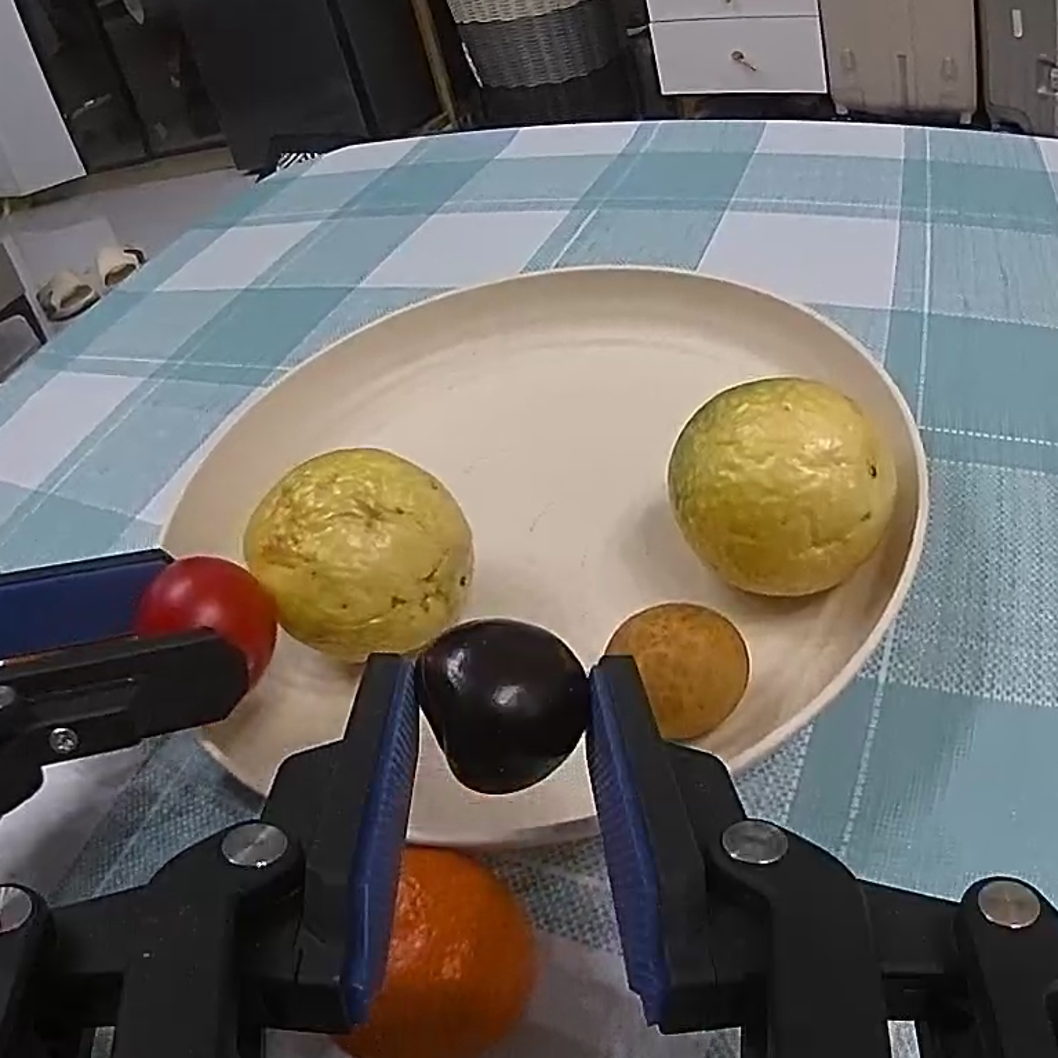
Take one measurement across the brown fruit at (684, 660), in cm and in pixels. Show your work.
Real size ≈ 2.8 cm
Edges: (648, 608), (725, 718)
Size in the image = √((725 − 648)² + (718 − 608)²) = 134 px
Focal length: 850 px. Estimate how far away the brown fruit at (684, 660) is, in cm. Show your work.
Distance = focal length × real size / size in the image = 850 × 2.8 / 134 = 17.8 cm
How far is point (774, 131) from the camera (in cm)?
43.9
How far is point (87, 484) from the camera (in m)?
0.328
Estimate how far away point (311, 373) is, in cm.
28.8
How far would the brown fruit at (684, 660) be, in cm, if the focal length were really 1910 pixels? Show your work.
Distance = focal length × real size / size in the image = 1910 × 2.8 / 134 = 39.9 cm
